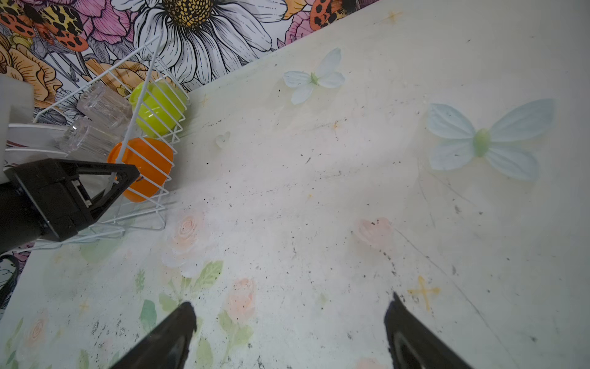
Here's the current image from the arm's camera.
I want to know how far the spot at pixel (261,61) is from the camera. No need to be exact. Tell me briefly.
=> Somewhere near 42cm.
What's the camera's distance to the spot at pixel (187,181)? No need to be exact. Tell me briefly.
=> Looks like 38cm.
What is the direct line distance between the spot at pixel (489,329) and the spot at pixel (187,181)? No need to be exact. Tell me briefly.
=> Straight line: 43cm.
